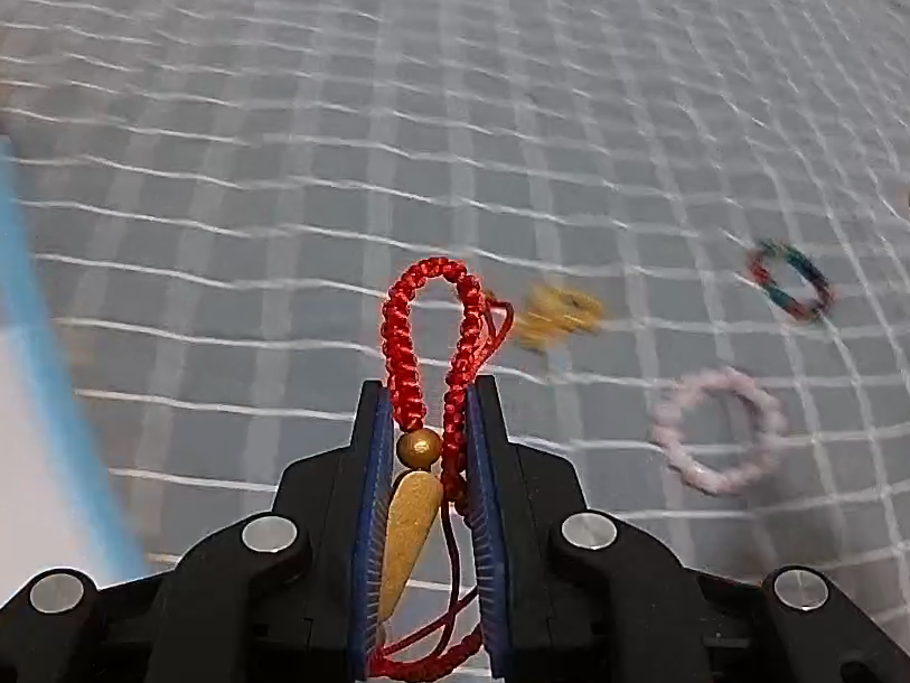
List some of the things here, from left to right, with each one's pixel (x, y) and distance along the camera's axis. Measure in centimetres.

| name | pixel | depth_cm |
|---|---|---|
| yellow bracelet | [553, 312] | 36.5 |
| pink bead bracelet | [766, 411] | 33.7 |

